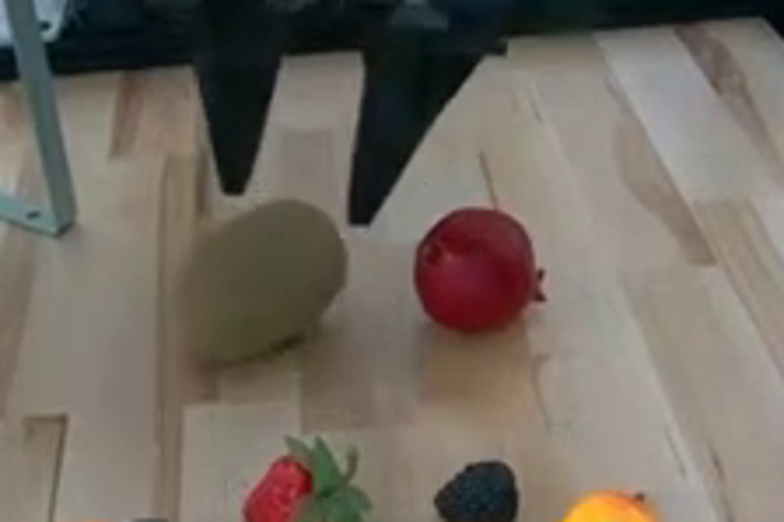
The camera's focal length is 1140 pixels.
Does a leftward nudge carry the brown kiwi away from the centre or toward the centre of the image?
Answer:
away from the centre
A guess about which side of the dark berry the brown kiwi is on turned out correct. Which side was guessed, right or left?
Answer:
left
With a dark bar growing down from the image's top, would the brown kiwi stay uncovered longer than the dark berry?
Answer:
no
